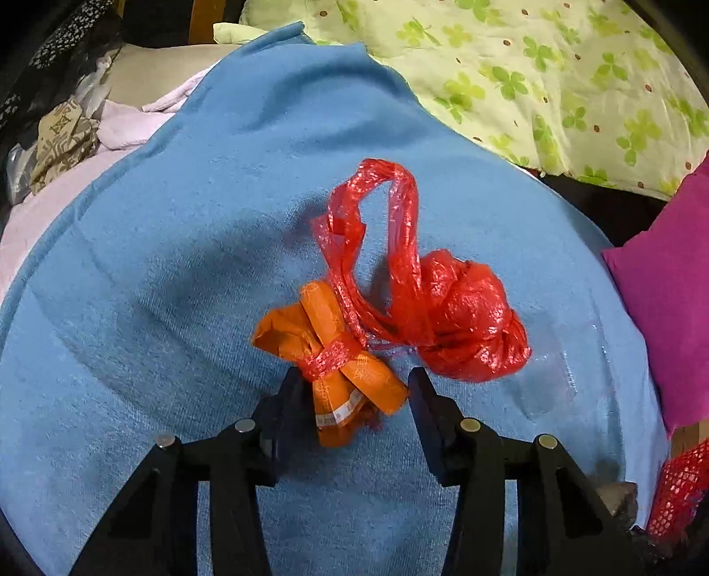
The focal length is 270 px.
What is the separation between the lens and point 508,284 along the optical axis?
0.622 ft

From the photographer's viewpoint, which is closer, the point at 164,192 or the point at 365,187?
the point at 365,187

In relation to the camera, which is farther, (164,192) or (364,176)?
(164,192)

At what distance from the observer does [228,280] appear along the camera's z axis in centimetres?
13.1

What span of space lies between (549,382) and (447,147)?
12.65 inches

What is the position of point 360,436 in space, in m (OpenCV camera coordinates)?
(0.003, 0.060, 0.113)

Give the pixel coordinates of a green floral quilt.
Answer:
(554, 80)

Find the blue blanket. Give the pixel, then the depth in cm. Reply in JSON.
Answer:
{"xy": [177, 288], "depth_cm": 12.1}

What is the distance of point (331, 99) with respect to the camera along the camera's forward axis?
245 mm

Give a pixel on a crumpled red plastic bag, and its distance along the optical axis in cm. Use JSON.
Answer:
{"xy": [461, 319], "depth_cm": 11.2}

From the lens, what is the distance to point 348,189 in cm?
9.7

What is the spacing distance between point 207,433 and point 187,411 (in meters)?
0.013

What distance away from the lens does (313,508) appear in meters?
0.090

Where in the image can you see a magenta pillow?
[665,293]

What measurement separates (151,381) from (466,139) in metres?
0.507

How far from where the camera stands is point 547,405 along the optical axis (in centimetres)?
14.3

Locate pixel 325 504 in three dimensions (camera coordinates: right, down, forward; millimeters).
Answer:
(-12, 85, 92)

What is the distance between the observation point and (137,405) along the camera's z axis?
8.8 centimetres

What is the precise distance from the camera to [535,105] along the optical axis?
41.3 centimetres

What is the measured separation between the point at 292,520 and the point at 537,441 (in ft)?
0.323

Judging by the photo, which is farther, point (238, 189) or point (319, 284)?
point (238, 189)
